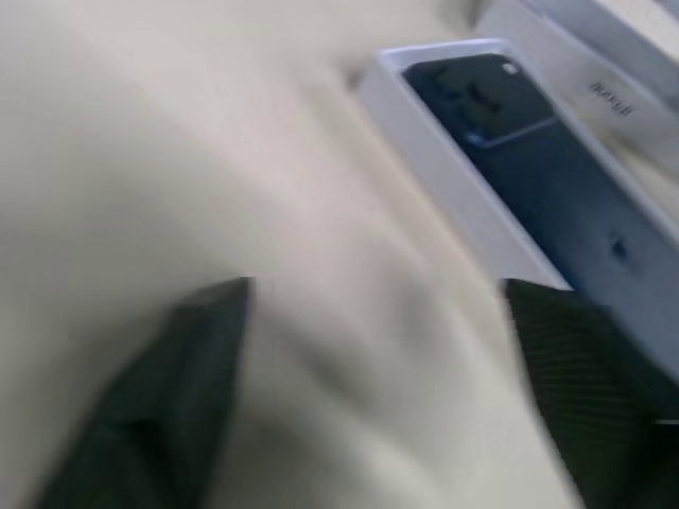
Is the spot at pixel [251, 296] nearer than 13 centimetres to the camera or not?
yep
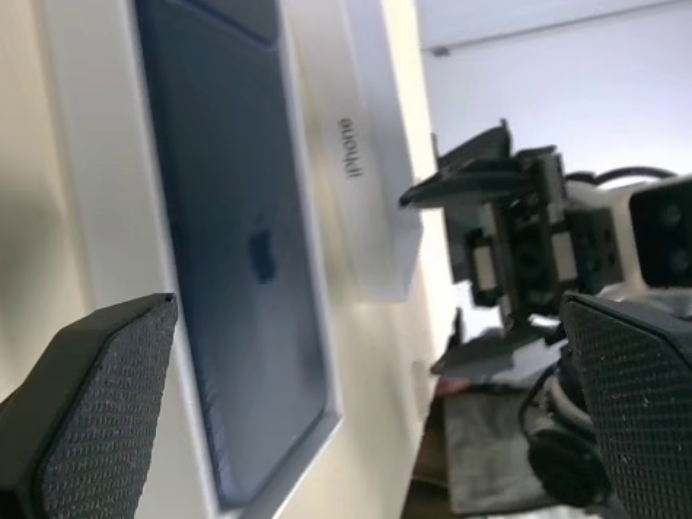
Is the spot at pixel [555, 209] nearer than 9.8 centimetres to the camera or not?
nope
